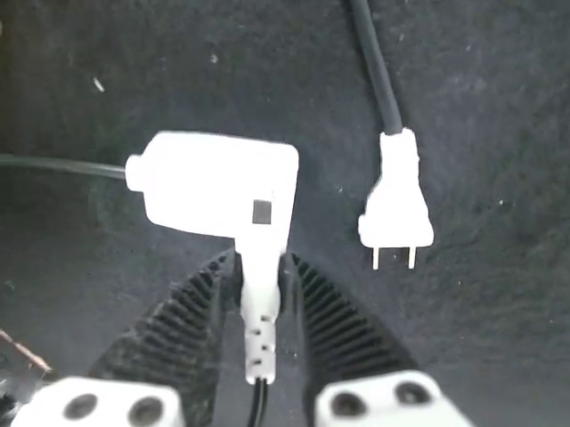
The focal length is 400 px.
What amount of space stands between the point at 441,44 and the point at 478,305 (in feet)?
0.340

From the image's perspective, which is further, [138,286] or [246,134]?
[138,286]

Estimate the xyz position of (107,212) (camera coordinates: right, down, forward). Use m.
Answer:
(-0.066, 0.002, 0.155)

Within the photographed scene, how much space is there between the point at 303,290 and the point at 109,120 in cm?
8.2

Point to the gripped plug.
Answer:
[258, 307]

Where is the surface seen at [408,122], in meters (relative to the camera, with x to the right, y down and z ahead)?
(0.037, -0.025, 0.118)

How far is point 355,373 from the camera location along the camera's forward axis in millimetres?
84

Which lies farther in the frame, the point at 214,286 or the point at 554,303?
the point at 554,303

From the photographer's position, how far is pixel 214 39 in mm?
111

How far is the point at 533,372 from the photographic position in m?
0.180

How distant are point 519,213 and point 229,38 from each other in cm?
10.6

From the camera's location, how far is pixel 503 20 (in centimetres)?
9.9

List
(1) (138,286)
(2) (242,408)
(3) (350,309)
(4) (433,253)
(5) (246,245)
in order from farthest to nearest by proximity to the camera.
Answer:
(2) (242,408), (1) (138,286), (4) (433,253), (5) (246,245), (3) (350,309)

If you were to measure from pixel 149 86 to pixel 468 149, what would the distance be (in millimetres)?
97

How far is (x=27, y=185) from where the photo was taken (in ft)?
0.499

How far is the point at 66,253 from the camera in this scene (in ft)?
0.565

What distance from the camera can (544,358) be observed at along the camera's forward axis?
6.83 inches

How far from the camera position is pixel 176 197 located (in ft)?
0.412
